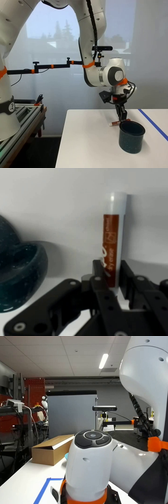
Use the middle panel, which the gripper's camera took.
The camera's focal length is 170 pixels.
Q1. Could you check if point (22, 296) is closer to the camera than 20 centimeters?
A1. yep

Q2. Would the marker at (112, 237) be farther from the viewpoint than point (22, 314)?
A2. yep

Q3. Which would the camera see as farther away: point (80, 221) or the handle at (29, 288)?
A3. point (80, 221)

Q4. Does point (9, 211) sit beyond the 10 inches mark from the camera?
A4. nope

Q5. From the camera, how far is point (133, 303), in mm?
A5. 127

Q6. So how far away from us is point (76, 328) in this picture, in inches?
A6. 9.6

